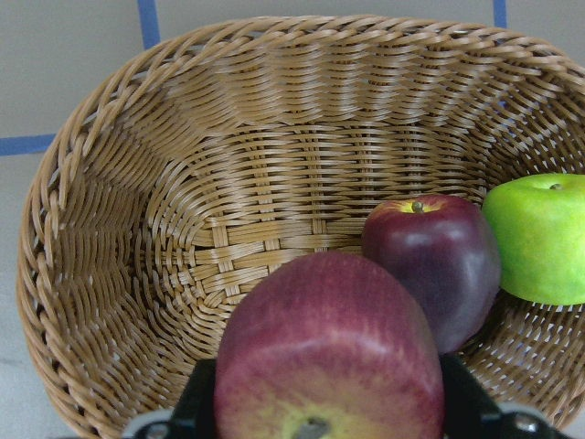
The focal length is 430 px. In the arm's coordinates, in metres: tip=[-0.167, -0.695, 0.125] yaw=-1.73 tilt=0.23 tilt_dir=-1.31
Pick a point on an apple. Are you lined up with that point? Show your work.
Apple: at (327, 354)
Where the gripper would land: (325, 372)
Gap right in the picture ≈ -0.011 m
Gap up in the picture ≈ 0.022 m
Picture right, in the arm's axes = (cos(yaw), sin(yaw)) = (cos(-1.73), sin(-1.73)) = (-0.159, -0.987)
Picture up, in the arm's axes = (-sin(yaw), cos(yaw)) = (0.987, -0.159)
Move = gap right * picture right + gap up * picture up = -0.011 * (-0.159, -0.987) + 0.022 * (0.987, -0.159) = (0.023, 0.007) m
Goal = tip + move = (-0.167, -0.695) + (0.023, 0.007) = (-0.144, -0.688) m
Distance to move = sqrt(0.023^2 + 0.007^2) = 0.024 m
Lined up (within 0.02 m)? 0.024 >= 0.02, so no
